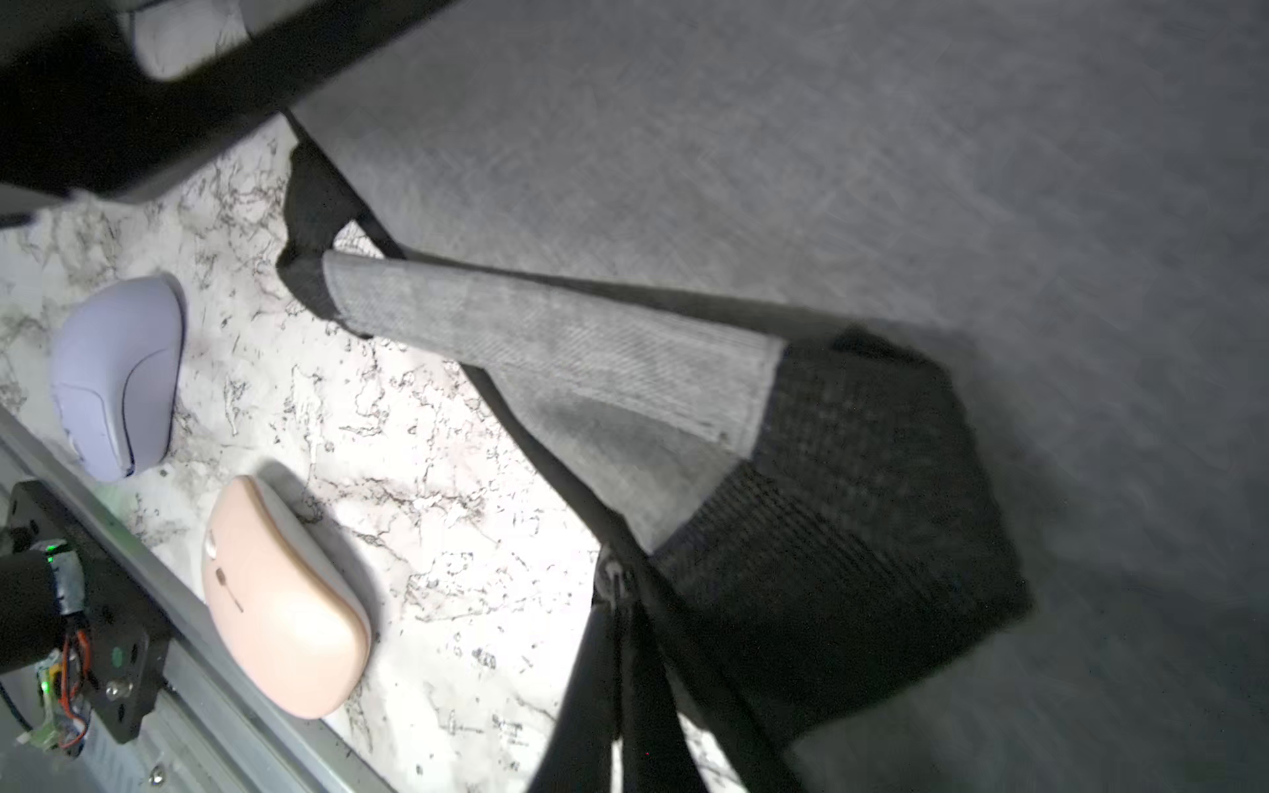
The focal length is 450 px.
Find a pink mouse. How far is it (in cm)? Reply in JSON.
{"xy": [280, 597], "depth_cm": 18.1}
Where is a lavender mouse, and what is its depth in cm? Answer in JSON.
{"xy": [117, 377], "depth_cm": 23.3}
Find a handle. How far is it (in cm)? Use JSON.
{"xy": [548, 342], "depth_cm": 9.1}
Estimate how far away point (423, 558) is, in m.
0.183
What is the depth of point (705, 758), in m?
0.138
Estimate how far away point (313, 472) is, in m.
0.209
